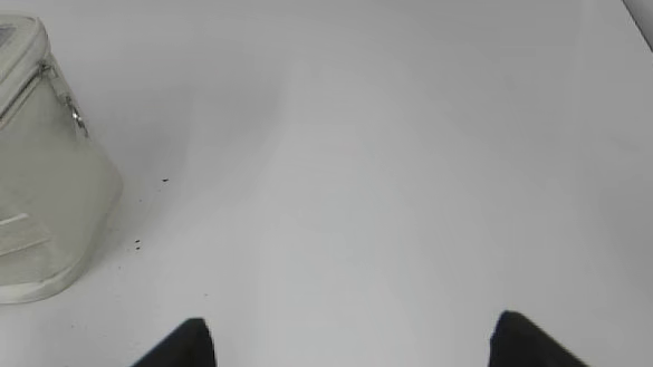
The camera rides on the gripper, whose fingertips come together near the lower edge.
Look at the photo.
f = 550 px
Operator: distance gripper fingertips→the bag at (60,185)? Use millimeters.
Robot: 332 millimeters
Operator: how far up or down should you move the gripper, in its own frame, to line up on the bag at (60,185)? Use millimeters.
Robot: down 45 millimeters
